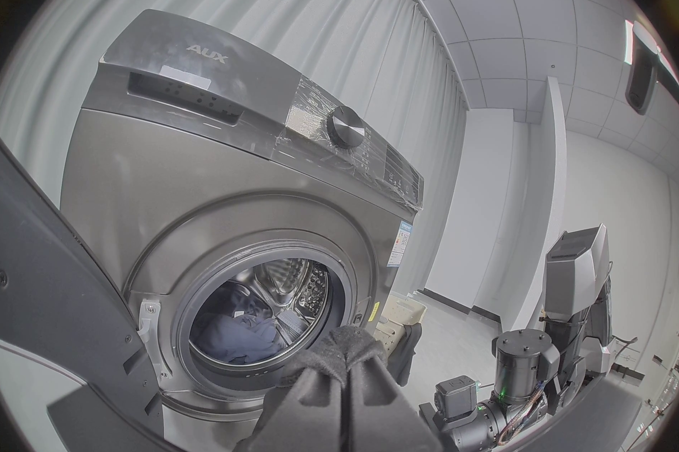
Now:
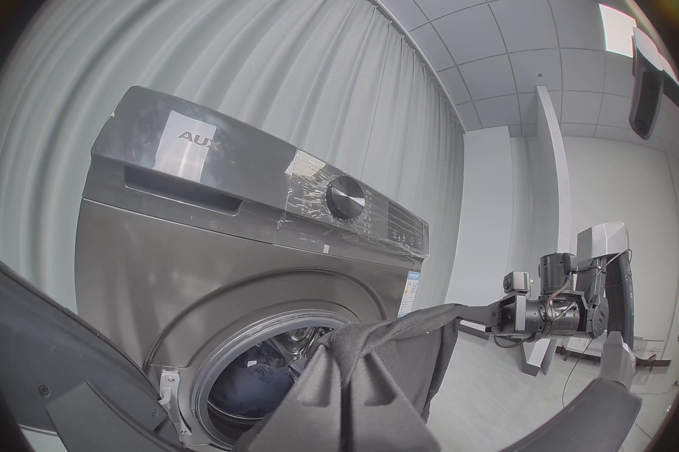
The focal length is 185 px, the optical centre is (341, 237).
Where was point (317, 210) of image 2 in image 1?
[316, 134]
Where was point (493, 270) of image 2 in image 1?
[480, 246]
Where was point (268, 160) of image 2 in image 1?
[273, 79]
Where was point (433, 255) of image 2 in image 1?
[424, 221]
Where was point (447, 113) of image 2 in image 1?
[452, 86]
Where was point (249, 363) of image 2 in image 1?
[236, 313]
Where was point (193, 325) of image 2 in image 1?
[179, 244]
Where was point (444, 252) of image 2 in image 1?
[434, 224]
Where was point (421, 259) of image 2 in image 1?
[414, 212]
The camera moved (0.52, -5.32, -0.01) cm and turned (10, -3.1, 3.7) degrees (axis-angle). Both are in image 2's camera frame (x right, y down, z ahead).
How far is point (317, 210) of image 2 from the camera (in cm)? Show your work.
Match in image 1: (316, 134)
Lens distortion: too large to triangulate
Depth by eye: about 22.6 cm
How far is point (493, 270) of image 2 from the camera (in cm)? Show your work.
Match in image 1: (480, 246)
Lens distortion: too large to triangulate
Depth by eye: about 189.0 cm
